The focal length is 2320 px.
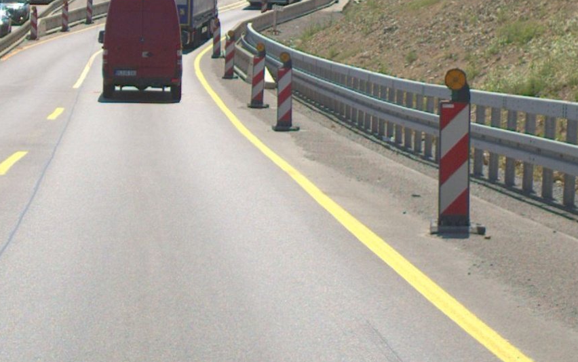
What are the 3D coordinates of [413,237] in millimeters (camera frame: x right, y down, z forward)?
(1106, 496, 20854)

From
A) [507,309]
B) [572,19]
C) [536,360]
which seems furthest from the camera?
[572,19]

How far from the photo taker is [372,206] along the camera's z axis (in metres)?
24.5

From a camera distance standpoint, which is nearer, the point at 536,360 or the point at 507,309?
the point at 536,360

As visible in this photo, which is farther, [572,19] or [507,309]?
[572,19]

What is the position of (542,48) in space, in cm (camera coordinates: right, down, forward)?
(656, -341, 6067)

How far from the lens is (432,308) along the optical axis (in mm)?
14839

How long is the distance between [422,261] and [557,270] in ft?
3.65

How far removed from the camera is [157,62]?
5570 cm

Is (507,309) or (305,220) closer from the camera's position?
(507,309)

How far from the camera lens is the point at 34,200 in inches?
940

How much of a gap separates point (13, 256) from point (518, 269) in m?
3.88

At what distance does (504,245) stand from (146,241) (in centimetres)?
305

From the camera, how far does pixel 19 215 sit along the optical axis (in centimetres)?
2189

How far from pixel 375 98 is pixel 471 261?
28.1 meters

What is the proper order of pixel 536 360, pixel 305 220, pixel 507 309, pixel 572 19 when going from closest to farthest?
1. pixel 536 360
2. pixel 507 309
3. pixel 305 220
4. pixel 572 19

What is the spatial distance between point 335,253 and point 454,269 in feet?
4.42

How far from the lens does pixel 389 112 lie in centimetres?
4754

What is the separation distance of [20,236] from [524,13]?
51806mm

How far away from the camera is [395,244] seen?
1962 centimetres

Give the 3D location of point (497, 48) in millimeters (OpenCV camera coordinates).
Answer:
(5950, -3748, 66709)

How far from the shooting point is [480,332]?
1365cm

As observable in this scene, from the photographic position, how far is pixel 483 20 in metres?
74.6
